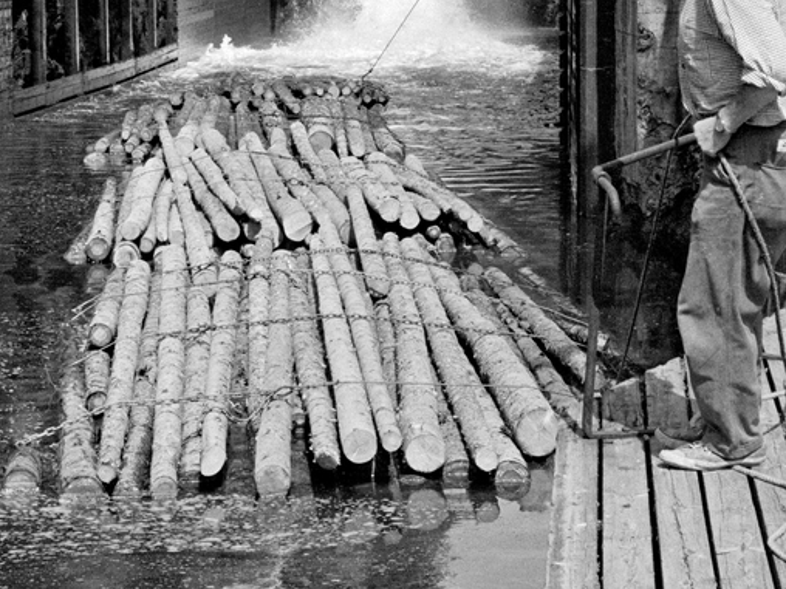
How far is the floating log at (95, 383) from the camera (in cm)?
958.6
